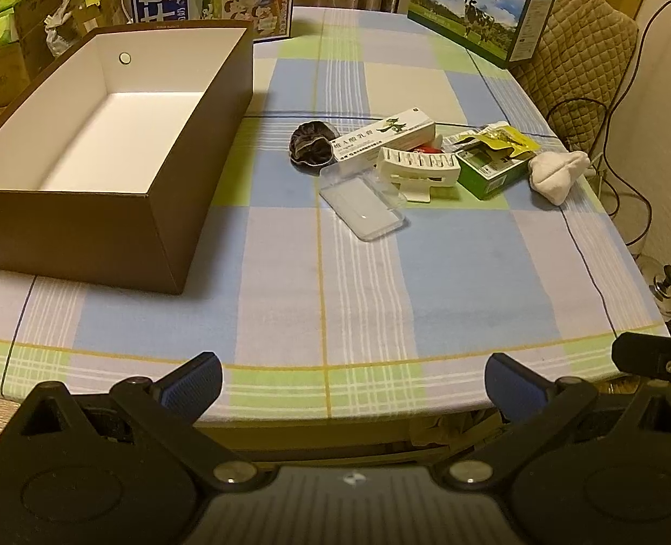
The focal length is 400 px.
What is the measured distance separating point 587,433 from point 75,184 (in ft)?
1.61

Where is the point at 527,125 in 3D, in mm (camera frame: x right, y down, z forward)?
(292, -225, 538)

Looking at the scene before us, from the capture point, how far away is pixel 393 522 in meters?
0.05

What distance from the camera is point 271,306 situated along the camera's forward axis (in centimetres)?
32.3

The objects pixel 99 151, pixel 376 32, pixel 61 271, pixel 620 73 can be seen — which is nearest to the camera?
pixel 61 271

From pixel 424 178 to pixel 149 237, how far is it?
0.894ft

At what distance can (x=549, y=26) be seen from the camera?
70.3 cm

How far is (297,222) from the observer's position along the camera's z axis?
0.38 m

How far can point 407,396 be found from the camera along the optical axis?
0.29 meters

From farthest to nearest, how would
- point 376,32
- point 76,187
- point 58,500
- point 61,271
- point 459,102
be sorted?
1. point 376,32
2. point 459,102
3. point 76,187
4. point 61,271
5. point 58,500

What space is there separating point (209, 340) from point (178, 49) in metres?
0.39

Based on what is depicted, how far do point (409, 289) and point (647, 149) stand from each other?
873mm

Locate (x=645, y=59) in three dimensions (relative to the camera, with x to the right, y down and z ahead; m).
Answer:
(0.786, -0.538, 0.690)

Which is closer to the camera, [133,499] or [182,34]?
[133,499]

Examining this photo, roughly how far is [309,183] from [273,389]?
22.1 centimetres

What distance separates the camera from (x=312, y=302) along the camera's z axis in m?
0.33

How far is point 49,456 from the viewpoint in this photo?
54 mm

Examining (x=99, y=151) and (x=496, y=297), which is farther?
(x=99, y=151)

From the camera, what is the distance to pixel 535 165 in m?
0.41

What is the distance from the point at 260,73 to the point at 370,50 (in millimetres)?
211

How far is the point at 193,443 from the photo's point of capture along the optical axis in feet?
0.23

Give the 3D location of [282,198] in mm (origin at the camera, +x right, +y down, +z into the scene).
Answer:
(-53, -74, 398)

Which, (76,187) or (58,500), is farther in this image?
(76,187)
